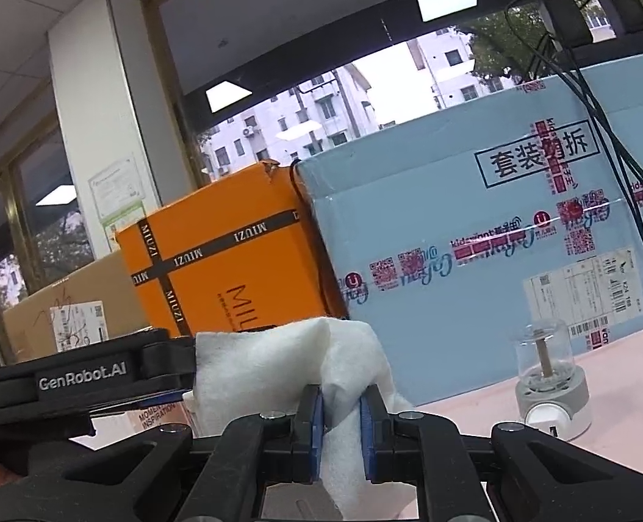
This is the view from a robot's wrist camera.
* **measured depth of the spot at (388, 67):** 3.68 metres
* **the spot at (263, 89) farther than the spot at (332, 372) by:** 3.71 metres
* **the soft cloth at (286, 366) depth estimate:** 0.13 metres
